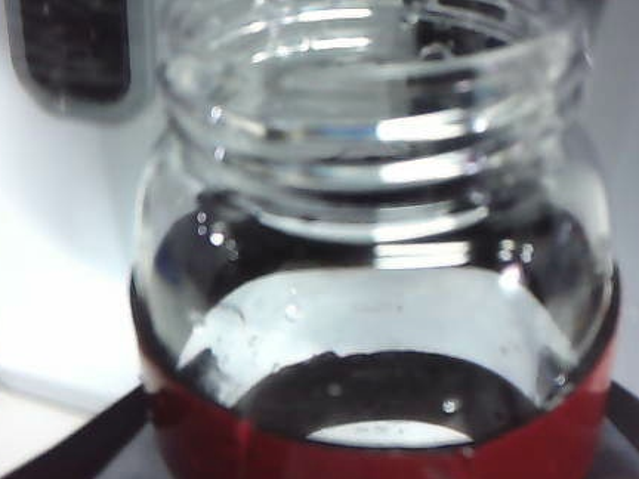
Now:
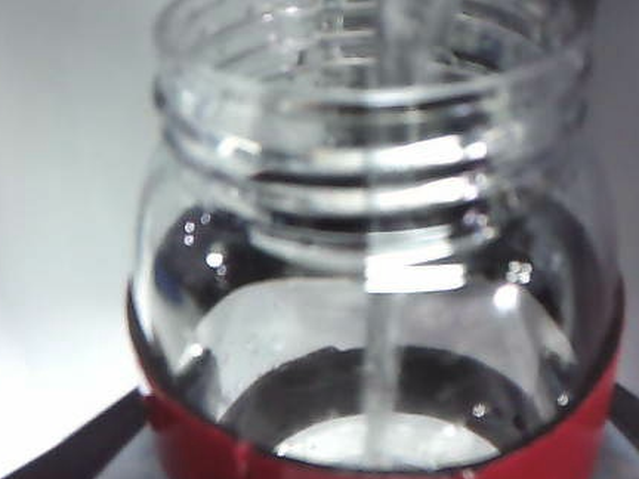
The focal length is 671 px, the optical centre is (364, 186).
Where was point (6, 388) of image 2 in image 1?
[100, 251]
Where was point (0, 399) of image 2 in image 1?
[95, 261]
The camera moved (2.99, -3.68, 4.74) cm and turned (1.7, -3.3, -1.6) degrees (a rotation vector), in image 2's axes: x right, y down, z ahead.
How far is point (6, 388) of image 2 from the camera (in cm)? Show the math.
Match in image 1: (100, 251)
Lens distortion: small
Corrected for the turn = (100, 251) rotated by (-1.7, 3.3, 1.6) degrees = (141, 263)
Shift in x = 141 - 6 = 135 px
Pixels from centre = 141 - 364 = -223 px
Depth = (focal length * move right - pixels from centre * move ahead) / shift = (671 * 2.99 - (-223) * 4.74) / 135 = (2006.29 - (-1057.02)) / 135 = 3063.31 / 135 = 22.7 cm
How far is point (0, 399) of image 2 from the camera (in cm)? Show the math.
Match in image 1: (95, 261)
Lens distortion: small
Corrected for the turn = (95, 261) rotated by (-1.7, 3.3, 1.6) degrees = (136, 273)
Shift in x = 136 - 0 = 136 px
Pixels from centre = 136 - 364 = -228 px
Depth = (focal length * move right - pixels from centre * move ahead) / shift = (671 * 2.99 - (-228) * 4.74) / 136 = (2006.29 - (-1080.72)) / 136 = 3087.01 / 136 = 22.7 cm
